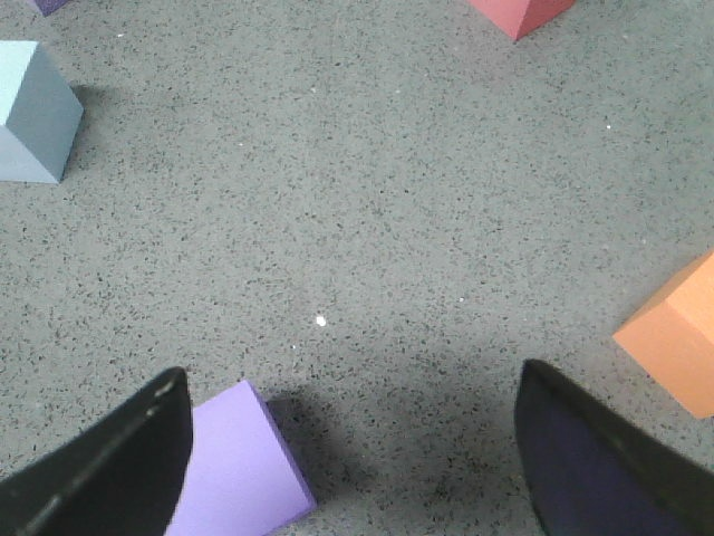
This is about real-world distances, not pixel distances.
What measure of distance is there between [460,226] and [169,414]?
268 mm

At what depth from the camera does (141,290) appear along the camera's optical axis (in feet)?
1.06

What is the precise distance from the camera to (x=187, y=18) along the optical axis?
1.355 feet

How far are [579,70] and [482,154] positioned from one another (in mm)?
106

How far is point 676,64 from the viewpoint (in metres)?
0.40

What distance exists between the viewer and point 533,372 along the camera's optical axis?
108 mm

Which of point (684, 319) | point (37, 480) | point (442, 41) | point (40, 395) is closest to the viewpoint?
point (37, 480)

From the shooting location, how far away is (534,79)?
0.40 meters

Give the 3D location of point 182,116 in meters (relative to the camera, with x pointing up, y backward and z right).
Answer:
(0.094, -0.376, -0.117)

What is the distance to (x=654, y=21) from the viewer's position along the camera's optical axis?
0.42 m

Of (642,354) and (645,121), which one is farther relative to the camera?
(645,121)

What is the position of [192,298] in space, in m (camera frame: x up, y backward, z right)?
(-0.025, -0.322, -0.094)

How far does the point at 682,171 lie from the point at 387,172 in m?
0.19

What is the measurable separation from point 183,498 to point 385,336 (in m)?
0.14

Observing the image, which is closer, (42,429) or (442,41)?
(42,429)

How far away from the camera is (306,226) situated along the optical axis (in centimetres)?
34.3

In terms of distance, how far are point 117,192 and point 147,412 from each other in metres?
0.29

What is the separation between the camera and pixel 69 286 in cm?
32.5

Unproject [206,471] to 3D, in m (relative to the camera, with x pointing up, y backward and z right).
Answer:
(-0.089, -0.228, -0.060)

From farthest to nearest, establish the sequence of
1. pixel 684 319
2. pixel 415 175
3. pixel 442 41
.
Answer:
pixel 442 41, pixel 415 175, pixel 684 319

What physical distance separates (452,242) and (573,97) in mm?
147

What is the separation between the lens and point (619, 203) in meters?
0.35

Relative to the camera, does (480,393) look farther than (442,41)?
No
